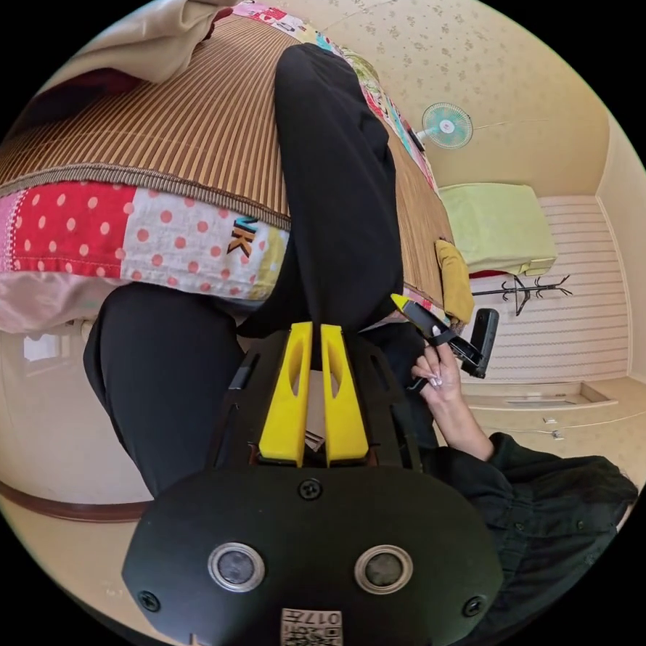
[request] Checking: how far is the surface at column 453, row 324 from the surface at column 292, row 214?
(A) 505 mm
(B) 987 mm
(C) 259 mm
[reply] B
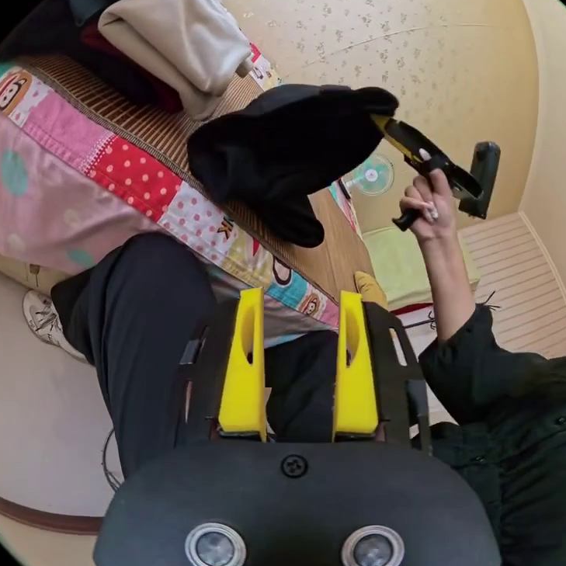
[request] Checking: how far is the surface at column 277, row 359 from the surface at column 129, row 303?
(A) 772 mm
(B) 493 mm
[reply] B
